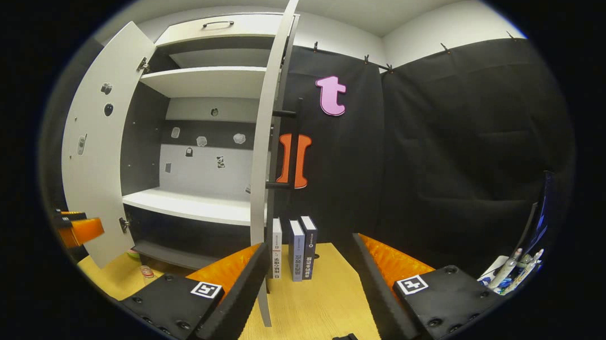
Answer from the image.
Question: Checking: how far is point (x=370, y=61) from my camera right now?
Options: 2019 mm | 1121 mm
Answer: 1121 mm

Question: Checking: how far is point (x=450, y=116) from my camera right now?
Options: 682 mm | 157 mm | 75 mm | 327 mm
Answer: 682 mm

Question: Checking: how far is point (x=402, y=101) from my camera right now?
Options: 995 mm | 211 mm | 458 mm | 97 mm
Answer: 995 mm

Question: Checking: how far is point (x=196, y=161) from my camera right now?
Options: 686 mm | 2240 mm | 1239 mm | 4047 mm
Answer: 686 mm

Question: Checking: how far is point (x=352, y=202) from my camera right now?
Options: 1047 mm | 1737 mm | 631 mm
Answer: 1047 mm

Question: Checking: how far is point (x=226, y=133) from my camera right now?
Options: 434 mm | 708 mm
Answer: 708 mm

